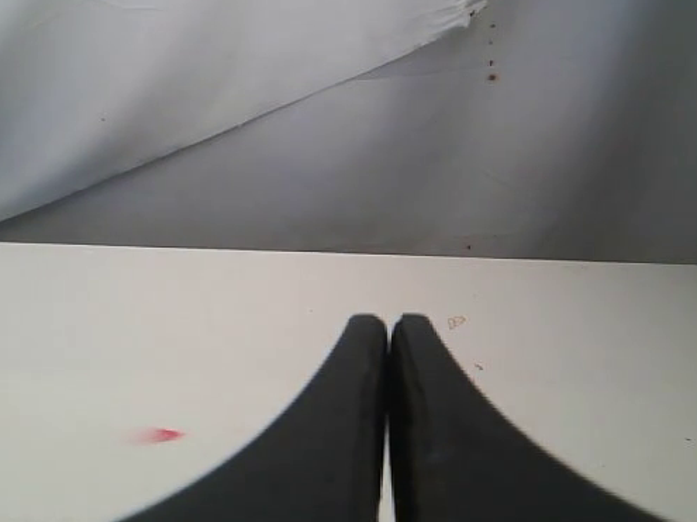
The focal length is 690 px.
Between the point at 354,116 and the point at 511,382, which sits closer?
the point at 511,382

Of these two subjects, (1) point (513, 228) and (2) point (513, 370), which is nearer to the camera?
(2) point (513, 370)

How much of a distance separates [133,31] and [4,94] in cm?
15.0

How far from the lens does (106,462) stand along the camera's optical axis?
1.480 feet

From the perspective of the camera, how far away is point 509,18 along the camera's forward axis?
675mm

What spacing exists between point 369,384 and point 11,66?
2.349ft

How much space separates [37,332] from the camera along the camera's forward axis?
0.581m

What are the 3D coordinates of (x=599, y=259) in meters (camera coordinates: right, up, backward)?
(0.296, 0.002, -0.814)

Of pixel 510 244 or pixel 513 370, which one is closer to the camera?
pixel 513 370

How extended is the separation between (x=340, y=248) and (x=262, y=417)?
0.345 m

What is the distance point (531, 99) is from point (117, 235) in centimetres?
48.1

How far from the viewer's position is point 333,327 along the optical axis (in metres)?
0.586

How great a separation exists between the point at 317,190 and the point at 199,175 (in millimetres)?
129

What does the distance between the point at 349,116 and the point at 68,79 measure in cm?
28.4

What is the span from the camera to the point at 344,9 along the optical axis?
2.193ft

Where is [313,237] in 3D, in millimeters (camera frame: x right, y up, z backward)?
(-40, 28, -797)

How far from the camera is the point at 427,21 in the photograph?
67.4cm

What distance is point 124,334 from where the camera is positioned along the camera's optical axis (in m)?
0.579

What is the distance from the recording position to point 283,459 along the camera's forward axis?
7.7cm

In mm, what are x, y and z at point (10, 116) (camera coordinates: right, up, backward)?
(-345, 149, -722)

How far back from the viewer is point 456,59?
27.37 inches
